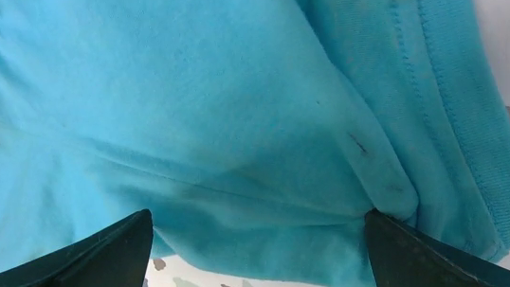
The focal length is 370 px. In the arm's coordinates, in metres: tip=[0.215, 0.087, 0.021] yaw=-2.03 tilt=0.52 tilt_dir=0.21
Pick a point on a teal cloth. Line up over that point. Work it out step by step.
Teal cloth: pixel (262, 93)
Spot straight below the gripper: (263, 212)
Gap right in the image: about -0.002 m
Gap up in the image: about 0.049 m
Image right, in the arm's axes = (cos(yaw), sin(yaw)) = (cos(-2.03), sin(-2.03)) = (-0.443, -0.896)
Image up, in the arm's axes = (-sin(yaw), cos(yaw)) = (0.896, -0.443)
Move = gap right * image right + gap up * image up = -0.002 * (-0.443, -0.896) + 0.049 * (0.896, -0.443) = (0.045, -0.020) m
Target = tip + move = (0.215, 0.087) + (0.045, -0.020) = (0.260, 0.067) m
Distance to move = sqrt(0.045^2 + (-0.020)^2) = 0.049 m
Already lined up (within 0.02 m)? 0.049 >= 0.02, so no
